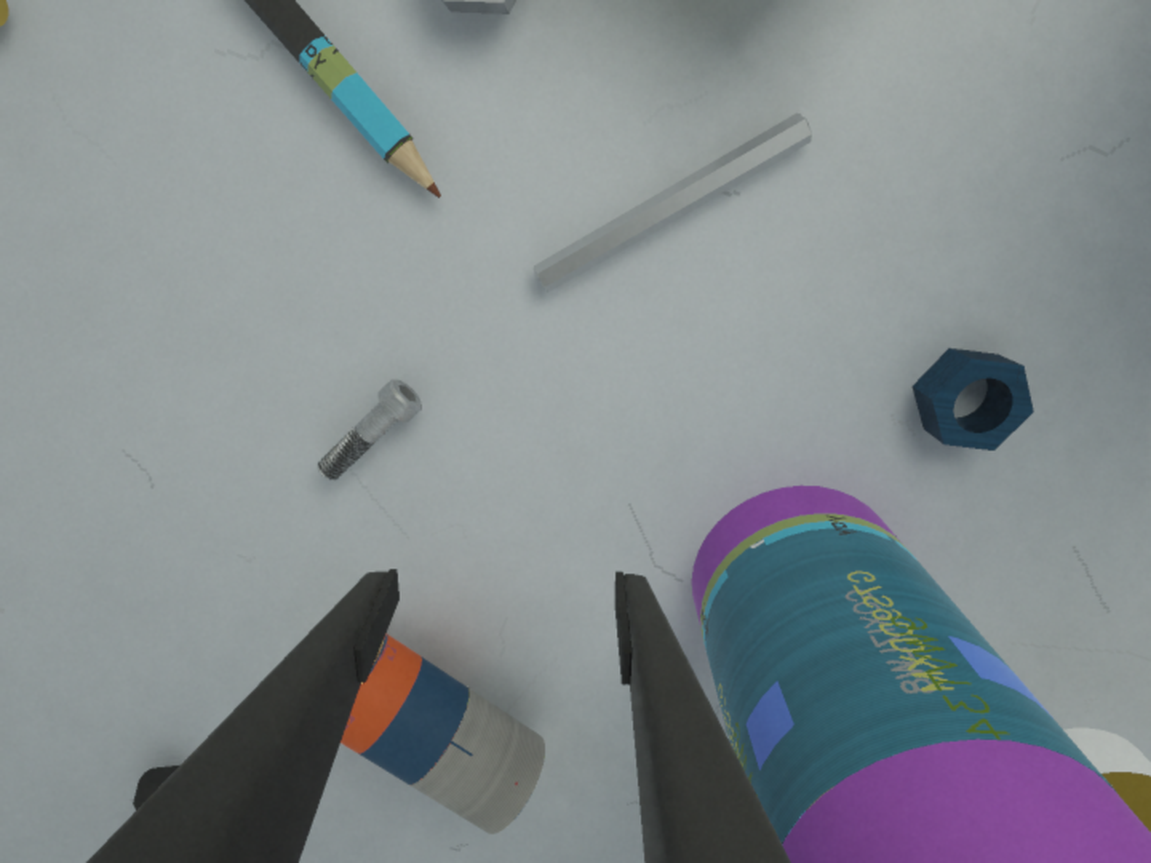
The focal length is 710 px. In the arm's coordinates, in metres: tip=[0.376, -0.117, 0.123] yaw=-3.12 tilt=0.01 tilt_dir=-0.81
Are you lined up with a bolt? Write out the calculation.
Bolt: at (371, 427)
Going straight down, the gripper lands at: (532, 447)
Gap right in the picture ≈ -0.035 m
Gap up in the picture ≈ 0.007 m
Picture right, in the arm's axes = (cos(yaw), sin(yaw)) = (cos(-3.12), sin(-3.12)) = (-1.000, -0.022)
Picture up, in the arm's axes = (-sin(yaw), cos(yaw)) = (0.022, -1.000)
Move = gap right · picture right + gap up · picture up = -0.035 · (-1.000, -0.022) + 0.007 · (0.022, -1.000) = (0.035, -0.006) m
Goal = tip + move = (0.376, -0.117) + (0.035, -0.006) = (0.411, -0.123) m
Distance to move = √(0.035² + (-0.006)²) = 0.036 m
Lined up (within 0.02 m)? 0.036 ≥ 0.02, so no
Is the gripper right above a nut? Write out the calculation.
Nut: at (993, 409)
Going straight down, the gripper lands at: (532, 447)
Gap right in the picture ≈ 0.102 m
Gap up in the picture ≈ 0.013 m
Picture right, in the arm's axes = (cos(yaw), sin(yaw)) = (cos(-3.12), sin(-3.12)) = (-1.000, -0.022)
Picture up, in the arm's axes = (-sin(yaw), cos(yaw)) = (0.022, -1.000)
Move = gap right · picture right + gap up · picture up = 0.102 · (-1.000, -0.022) + 0.013 · (0.022, -1.000) = (-0.102, -0.015) m
Goal = tip + move = (0.376, -0.117) + (-0.102, -0.015) = (0.274, -0.132) m
Distance to move = √((-0.102)² + (-0.015)²) = 0.103 m
Lined up (within 0.02 m)? 0.103 ≥ 0.02, so no
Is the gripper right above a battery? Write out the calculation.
Battery: at (445, 739)
Going straight down, the gripper lands at: (532, 447)
Gap right in the picture ≈ -0.019 m
Gap up in the picture ≈ -0.065 m
Picture right, in the arm's axes = (cos(yaw), sin(yaw)) = (cos(-3.12), sin(-3.12)) = (-1.000, -0.022)
Picture up, in the arm's axes = (-sin(yaw), cos(yaw)) = (0.022, -1.000)
Move = gap right · picture right + gap up · picture up = -0.019 · (-1.000, -0.022) + (-0.065) · (0.022, -1.000) = (0.018, 0.065) m
Goal = tip + move = (0.376, -0.117) + (0.018, 0.065) = (0.394, -0.052) m
Distance to move = √(0.018² + 0.065²) = 0.067 m
Lined up (within 0.02 m)? 0.067 ≥ 0.02, so no
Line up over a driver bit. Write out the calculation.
Driver bit: at (675, 202)
Going straight down, the gripper lands at: (532, 447)
Gap right in the picture ≈ 0.029 m
Gap up in the picture ≈ 0.055 m
Picture right, in the arm's axes = (cos(yaw), sin(yaw)) = (cos(-3.12), sin(-3.12)) = (-1.000, -0.022)
Picture up, in the arm's axes = (-sin(yaw), cos(yaw)) = (0.022, -1.000)
Move = gap right · picture right + gap up · picture up = 0.029 · (-1.000, -0.022) + 0.055 · (0.022, -1.000) = (-0.028, -0.056) m
Goal = tip + move = (0.376, -0.117) + (-0.028, -0.056) = (0.348, -0.173) m
Distance to move = √((-0.028)² + (-0.056)²) = 0.063 m
Lined up to begin with (within 0.02 m)? 0.063 ≥ 0.02, so no
